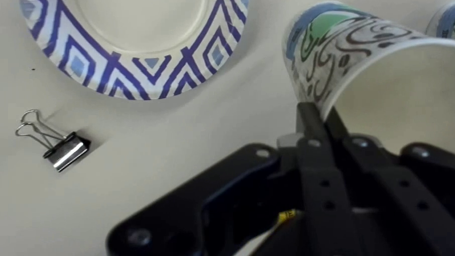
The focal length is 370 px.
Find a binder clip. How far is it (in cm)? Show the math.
Pixel: (71, 147)
Edges: (20, 123), (78, 159)
Span in pixels = √((78 - 20)² + (159 - 123)²) = 68 px
True span ≈ 5.4 cm
Distance from the camera = focal length · true span / span in pixels = 370 · 5.4 / 68 = 29.4 cm
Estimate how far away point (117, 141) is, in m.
0.329
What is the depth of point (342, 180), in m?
0.100
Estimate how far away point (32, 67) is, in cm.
28.6
